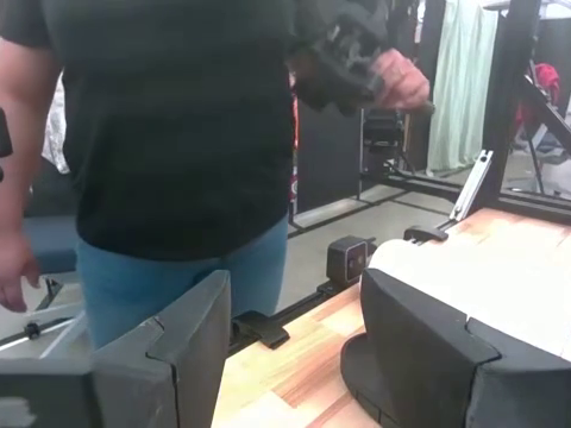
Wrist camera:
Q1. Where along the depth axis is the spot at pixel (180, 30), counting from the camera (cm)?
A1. 42.6 cm

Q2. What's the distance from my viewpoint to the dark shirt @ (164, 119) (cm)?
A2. 44.8 cm

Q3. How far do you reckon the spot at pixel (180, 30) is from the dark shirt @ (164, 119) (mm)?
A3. 100 mm

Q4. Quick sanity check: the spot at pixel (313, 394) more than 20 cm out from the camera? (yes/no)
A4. Yes

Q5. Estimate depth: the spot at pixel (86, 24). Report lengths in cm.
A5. 40.3 cm

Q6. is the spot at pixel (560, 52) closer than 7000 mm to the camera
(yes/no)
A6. Yes

